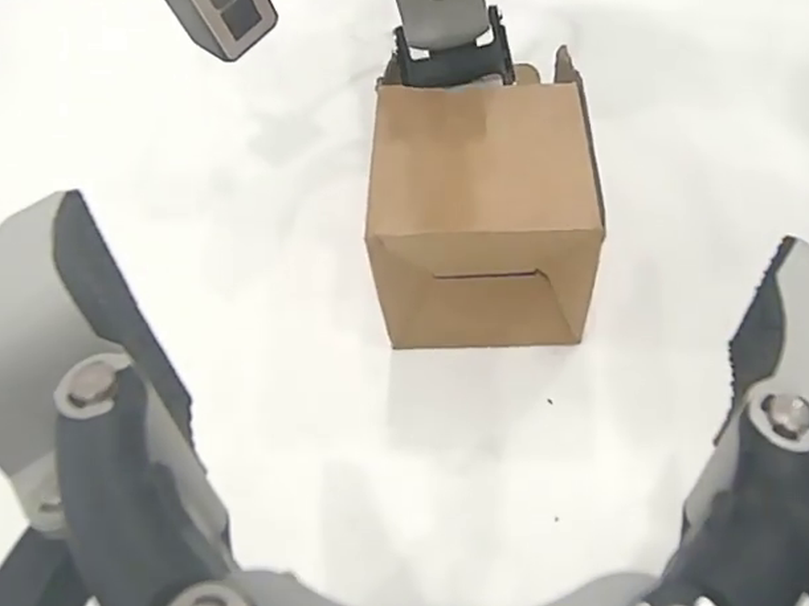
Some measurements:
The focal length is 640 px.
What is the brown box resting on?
A white surface
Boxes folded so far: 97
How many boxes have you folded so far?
You have folded 97 boxes so far.
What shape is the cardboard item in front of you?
It is shaped like a box, with flat, four-sided faces.
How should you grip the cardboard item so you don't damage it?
Gently, without crushing its sides
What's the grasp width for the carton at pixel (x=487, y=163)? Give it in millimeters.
81 mm wide.
